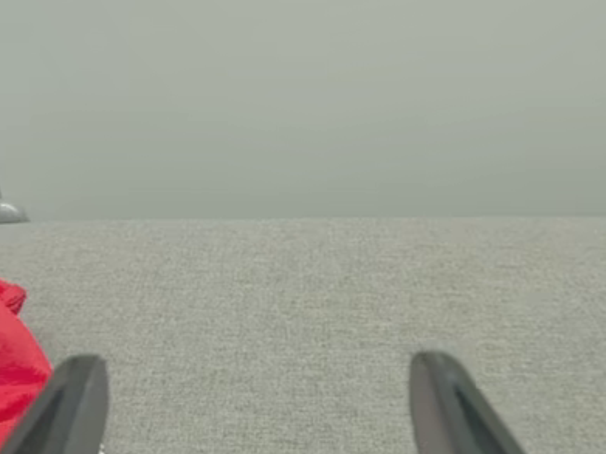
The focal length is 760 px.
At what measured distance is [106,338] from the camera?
0.351 meters

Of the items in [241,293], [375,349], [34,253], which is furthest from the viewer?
[34,253]

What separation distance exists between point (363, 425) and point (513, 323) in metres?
0.101

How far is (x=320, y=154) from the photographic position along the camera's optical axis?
2.282 ft

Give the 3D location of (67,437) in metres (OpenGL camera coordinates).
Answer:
(-0.027, -0.024, -0.082)

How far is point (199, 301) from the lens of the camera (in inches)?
14.95

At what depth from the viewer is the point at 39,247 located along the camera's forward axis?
0.449 meters

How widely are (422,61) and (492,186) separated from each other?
131 mm

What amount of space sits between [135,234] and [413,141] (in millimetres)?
308

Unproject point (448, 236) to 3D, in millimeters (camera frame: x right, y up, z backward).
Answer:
(84, -6, -450)

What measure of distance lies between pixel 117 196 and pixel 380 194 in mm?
253

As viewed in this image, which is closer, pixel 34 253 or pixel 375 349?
pixel 375 349

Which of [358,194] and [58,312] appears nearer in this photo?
[58,312]

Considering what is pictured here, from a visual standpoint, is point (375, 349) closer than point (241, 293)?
Yes

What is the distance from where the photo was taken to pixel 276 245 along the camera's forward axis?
0.440m

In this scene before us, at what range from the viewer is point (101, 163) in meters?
0.718

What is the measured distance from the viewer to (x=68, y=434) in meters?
0.083

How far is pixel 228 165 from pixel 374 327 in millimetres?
379

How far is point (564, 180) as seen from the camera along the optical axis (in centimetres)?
68.9

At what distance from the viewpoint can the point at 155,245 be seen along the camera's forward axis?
0.442m

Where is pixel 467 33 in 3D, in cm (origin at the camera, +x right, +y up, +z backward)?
(12.8, 15.0, -63.5)

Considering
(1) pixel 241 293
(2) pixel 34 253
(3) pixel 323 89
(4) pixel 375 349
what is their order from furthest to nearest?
(3) pixel 323 89 → (2) pixel 34 253 → (1) pixel 241 293 → (4) pixel 375 349

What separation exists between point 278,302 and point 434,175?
1.158ft
